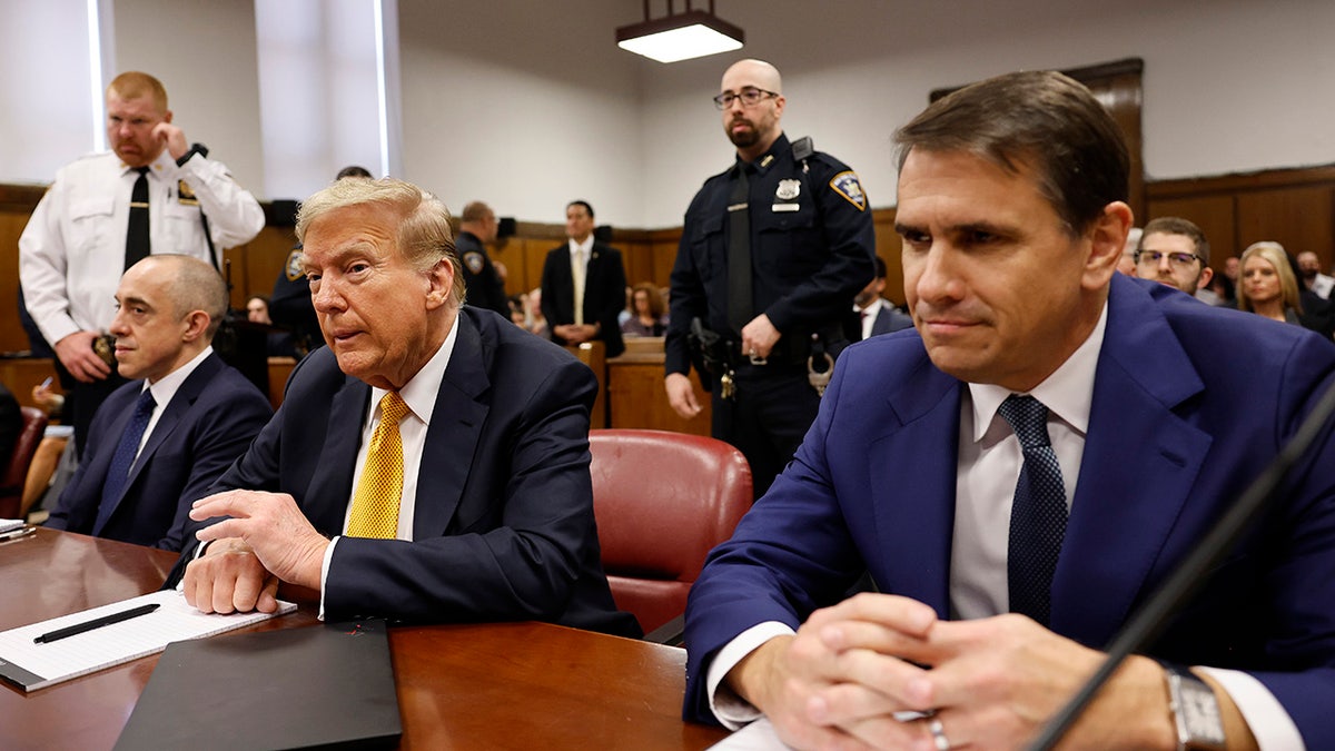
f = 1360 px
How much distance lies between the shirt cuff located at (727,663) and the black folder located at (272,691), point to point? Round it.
0.4 m
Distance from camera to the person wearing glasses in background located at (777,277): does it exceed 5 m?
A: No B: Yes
A
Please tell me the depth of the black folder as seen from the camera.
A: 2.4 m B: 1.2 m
B
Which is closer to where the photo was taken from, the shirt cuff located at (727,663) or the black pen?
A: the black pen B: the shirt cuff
B
